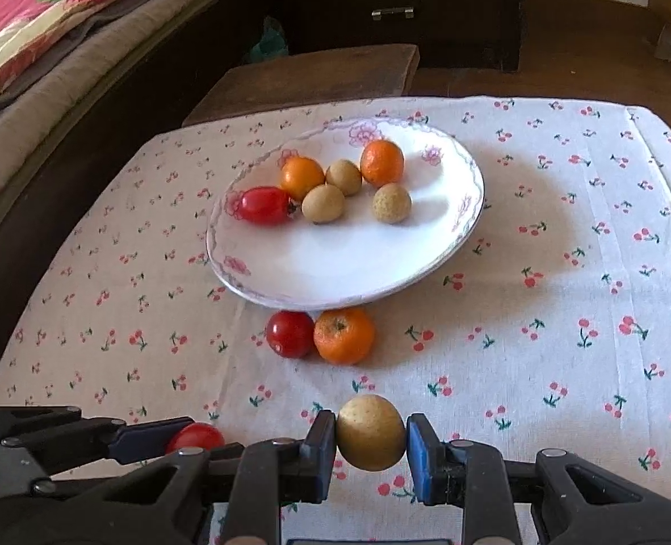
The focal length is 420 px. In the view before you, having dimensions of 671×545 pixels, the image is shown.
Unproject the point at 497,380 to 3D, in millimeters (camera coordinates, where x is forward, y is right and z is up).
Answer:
(201, 83, -54)

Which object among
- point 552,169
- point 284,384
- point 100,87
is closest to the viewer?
point 284,384

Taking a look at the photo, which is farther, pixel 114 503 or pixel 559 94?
pixel 559 94

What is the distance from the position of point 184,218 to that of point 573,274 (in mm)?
309

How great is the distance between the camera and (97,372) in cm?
27.1

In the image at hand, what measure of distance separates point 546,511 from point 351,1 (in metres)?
0.99

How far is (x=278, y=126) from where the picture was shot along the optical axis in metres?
0.42

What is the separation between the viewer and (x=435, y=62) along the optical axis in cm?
89.6

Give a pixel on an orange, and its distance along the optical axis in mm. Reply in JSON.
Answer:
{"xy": [344, 336], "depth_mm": 218}

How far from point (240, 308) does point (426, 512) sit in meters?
0.17

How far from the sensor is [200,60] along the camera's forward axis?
65.9 centimetres

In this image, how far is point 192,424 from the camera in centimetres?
20.3

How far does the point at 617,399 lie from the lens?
6.81 inches

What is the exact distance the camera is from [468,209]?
0.24 m

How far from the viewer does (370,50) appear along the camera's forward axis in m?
0.49

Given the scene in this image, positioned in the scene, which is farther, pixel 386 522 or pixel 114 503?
pixel 386 522

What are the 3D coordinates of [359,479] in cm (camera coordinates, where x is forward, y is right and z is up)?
(18.8, 1.1, -10.0)

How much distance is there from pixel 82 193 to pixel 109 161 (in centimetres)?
6.6
